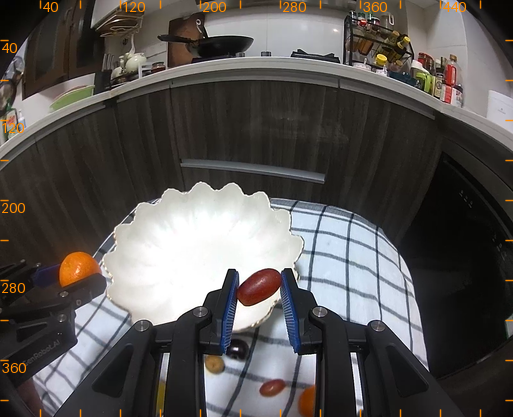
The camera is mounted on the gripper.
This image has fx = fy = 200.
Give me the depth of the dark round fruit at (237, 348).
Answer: It's roughly 0.189 m from the lens.
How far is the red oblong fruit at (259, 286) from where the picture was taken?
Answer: About 0.108 m from the camera.
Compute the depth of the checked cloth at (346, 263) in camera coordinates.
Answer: It's 0.303 m away.
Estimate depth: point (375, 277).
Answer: It's about 0.274 m away.
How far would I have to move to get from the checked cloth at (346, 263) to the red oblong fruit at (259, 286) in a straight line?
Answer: 0.246 m
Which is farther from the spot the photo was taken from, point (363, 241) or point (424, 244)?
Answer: I'd go with point (424, 244).
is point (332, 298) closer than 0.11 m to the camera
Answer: no
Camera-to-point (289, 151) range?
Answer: About 0.640 m from the camera.
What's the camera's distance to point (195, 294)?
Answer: 0.255 m.
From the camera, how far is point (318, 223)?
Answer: Roughly 0.380 m from the viewpoint.
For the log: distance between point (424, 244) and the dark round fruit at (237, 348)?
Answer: It comes to 0.700 m.
